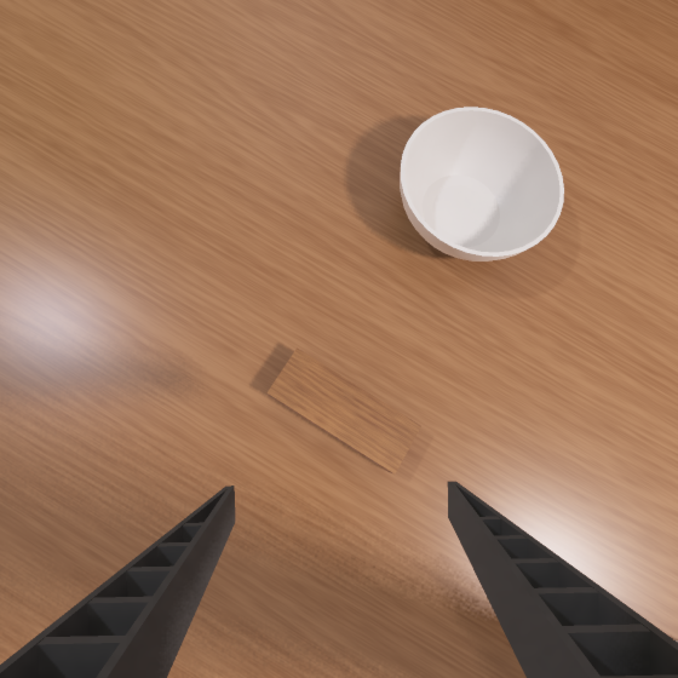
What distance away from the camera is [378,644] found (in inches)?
10.98

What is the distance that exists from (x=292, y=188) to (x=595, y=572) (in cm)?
35.8

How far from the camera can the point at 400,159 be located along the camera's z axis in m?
0.366

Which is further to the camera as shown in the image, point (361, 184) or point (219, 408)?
point (361, 184)

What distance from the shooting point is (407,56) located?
39.2 cm

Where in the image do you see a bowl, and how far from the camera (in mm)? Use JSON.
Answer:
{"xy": [480, 184], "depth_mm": 361}

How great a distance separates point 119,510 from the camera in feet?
0.932

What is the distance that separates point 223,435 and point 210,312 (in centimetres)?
8.9

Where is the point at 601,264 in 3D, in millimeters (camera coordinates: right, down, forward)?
(216, -61, 359)

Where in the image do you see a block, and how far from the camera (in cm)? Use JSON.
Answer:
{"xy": [344, 411], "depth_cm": 29.4}

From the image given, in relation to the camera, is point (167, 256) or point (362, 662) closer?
point (362, 662)

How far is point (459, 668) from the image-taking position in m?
0.280

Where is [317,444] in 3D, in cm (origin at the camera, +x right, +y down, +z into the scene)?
(-1.5, 7.4, 30.5)

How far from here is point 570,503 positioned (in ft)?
1.021

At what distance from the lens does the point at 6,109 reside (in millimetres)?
344

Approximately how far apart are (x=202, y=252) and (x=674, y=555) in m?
0.406

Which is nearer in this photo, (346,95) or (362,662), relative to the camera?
(362,662)

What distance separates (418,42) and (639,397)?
14.10 inches

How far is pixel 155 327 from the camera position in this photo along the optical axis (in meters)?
0.314
